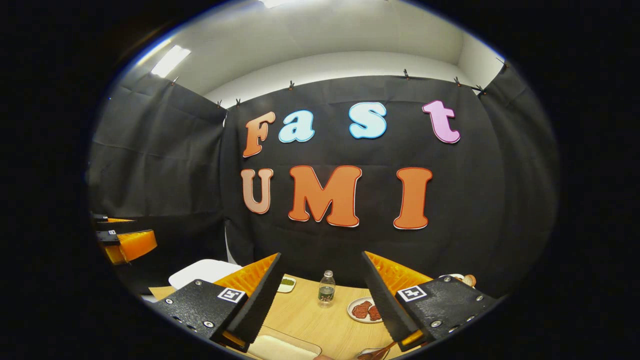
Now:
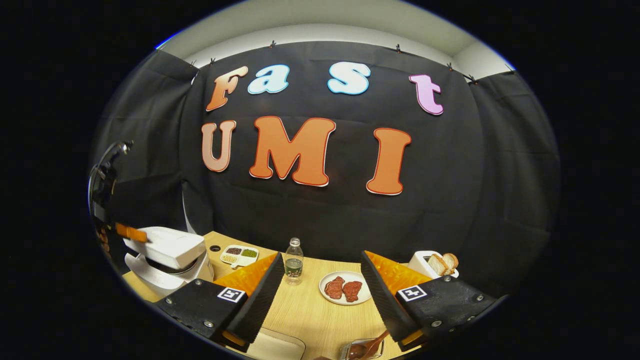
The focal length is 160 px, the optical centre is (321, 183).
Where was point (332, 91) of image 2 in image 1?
[354, 136]
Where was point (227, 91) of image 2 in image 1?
[260, 138]
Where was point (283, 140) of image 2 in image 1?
[317, 188]
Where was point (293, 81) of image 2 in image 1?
[318, 129]
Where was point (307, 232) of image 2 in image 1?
[342, 266]
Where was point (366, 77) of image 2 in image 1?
[383, 116]
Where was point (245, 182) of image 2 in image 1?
[285, 223]
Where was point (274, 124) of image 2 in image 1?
[307, 173]
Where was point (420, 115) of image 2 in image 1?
[438, 147]
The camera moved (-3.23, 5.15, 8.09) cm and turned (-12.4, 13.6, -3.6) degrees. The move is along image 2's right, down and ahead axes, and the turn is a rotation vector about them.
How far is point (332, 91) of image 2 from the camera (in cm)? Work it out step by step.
Same point in image 1: (354, 136)
Lens distortion: too large to triangulate
Depth ≈ 54.8 cm
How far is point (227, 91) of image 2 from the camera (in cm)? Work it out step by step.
Same point in image 1: (260, 138)
Lens distortion: too large to triangulate
Depth ≈ 58.3 cm
